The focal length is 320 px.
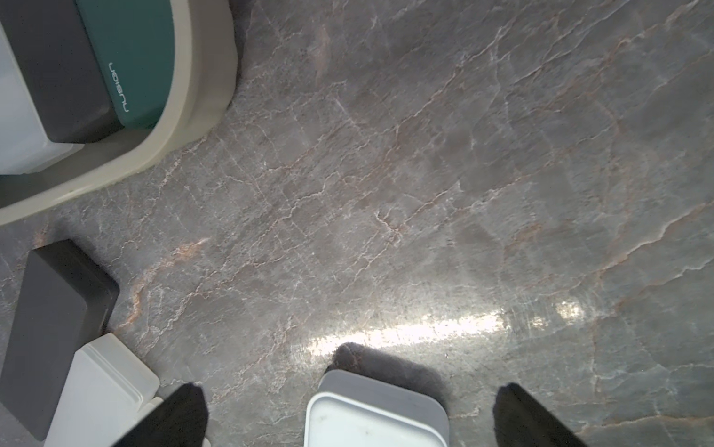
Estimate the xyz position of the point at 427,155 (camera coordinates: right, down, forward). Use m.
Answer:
(0.039, -0.035, 0.177)

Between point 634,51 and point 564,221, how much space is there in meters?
0.076

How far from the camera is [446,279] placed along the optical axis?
0.620 ft

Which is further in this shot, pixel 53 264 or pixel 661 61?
pixel 53 264

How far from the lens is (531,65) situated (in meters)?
0.156

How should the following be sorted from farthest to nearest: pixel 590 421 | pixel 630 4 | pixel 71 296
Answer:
1. pixel 71 296
2. pixel 590 421
3. pixel 630 4

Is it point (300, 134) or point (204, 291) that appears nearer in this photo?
point (300, 134)

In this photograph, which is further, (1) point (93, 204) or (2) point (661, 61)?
(1) point (93, 204)

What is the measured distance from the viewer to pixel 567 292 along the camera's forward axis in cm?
17.4

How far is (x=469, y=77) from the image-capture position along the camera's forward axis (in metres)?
0.164

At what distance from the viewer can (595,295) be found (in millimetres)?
171

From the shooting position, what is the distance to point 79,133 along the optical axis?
0.641 feet

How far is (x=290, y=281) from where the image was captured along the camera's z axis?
0.708 ft

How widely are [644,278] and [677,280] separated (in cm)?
1.3

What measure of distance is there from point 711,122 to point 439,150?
11.5 cm

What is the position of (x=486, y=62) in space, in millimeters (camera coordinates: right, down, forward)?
(64, -74, 161)

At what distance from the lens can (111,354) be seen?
25.9 centimetres

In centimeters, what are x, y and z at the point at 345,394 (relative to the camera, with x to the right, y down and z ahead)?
(-0.7, 9.9, 19.4)

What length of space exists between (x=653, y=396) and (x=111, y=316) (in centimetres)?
38.7

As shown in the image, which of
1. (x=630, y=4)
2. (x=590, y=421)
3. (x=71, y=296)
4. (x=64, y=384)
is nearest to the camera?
(x=630, y=4)

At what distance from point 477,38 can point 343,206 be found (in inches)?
4.23

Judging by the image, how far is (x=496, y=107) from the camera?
0.537 feet

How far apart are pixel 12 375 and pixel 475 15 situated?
45.7cm
